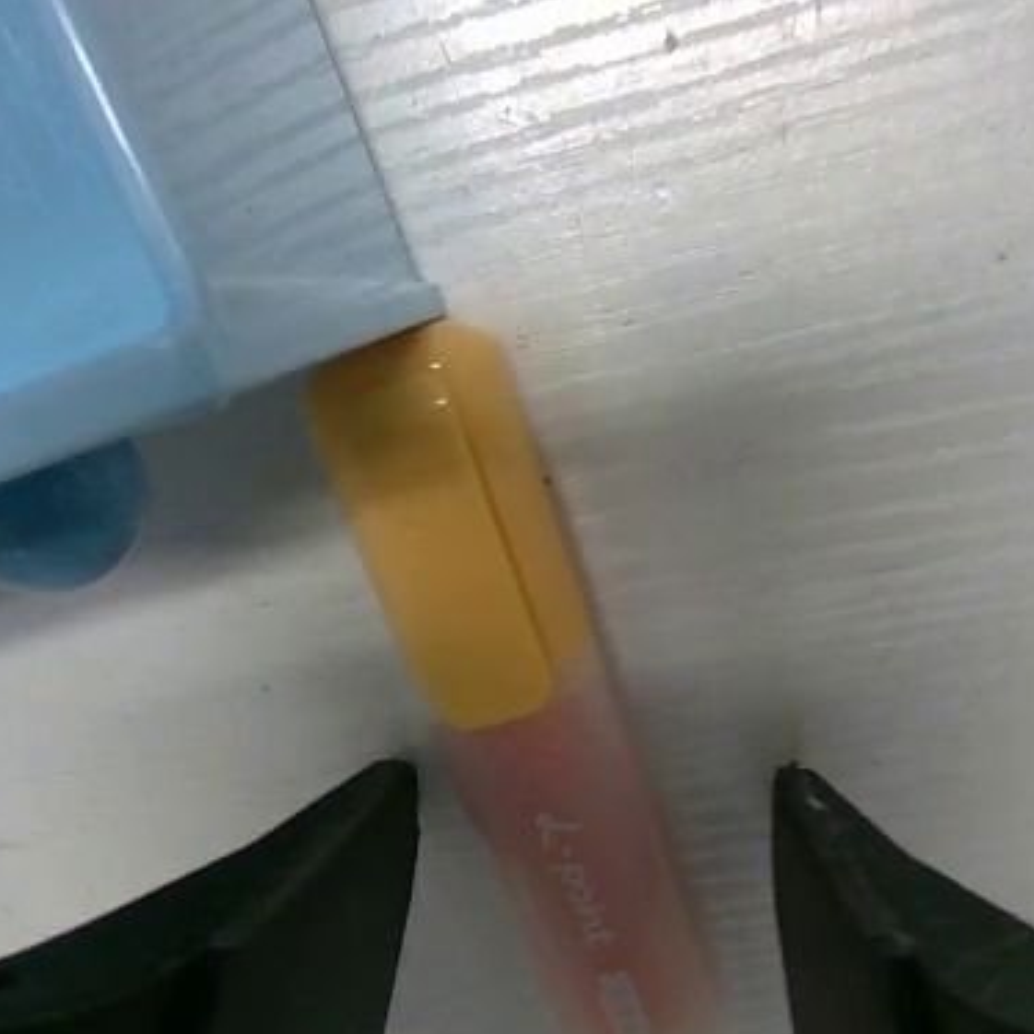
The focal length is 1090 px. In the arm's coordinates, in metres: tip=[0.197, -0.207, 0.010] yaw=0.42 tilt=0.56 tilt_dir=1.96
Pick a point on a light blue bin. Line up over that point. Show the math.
Light blue bin: pixel (183, 338)
Going straight down, the gripper lands at: (590, 790)
Gap right in the picture ≈ -0.021 m
Gap up in the picture ≈ 0.061 m
Picture right, in the arm's axes = (cos(yaw), sin(yaw)) = (cos(0.42), sin(0.42)) = (0.913, 0.408)
Picture up, in the arm's axes = (-sin(yaw), cos(yaw)) = (-0.408, 0.913)
Move = gap right × picture right + gap up × picture up = -0.021 × (0.913, 0.408) + 0.061 × (-0.408, 0.913) = (-0.044, 0.047) m
New position = tip + move = (0.197, -0.207) + (-0.044, 0.047) = (0.153, -0.160) m
Length of the move = √((-0.044)² + 0.047²) = 0.064 m
Lined up already (within 0.02 m)? 0.064 ≥ 0.02, so no
